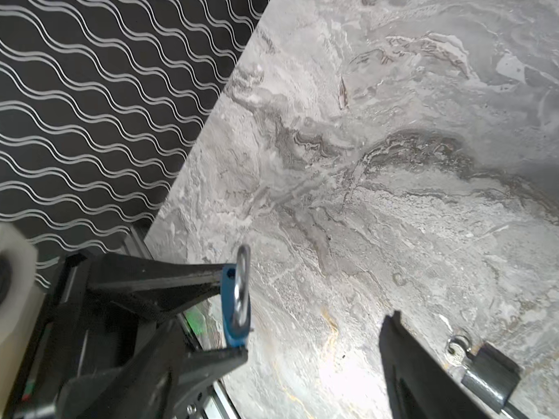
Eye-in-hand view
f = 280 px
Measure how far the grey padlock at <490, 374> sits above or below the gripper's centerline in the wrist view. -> The gripper's vertical error to the grey padlock at <490, 374>, expressed in its own frame, is 13.9cm down.
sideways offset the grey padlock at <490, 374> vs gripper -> Measured sideways from the fingers, the position of the grey padlock at <490, 374> is 16.7cm to the right.
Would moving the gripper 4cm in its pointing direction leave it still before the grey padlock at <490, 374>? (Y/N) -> Y.
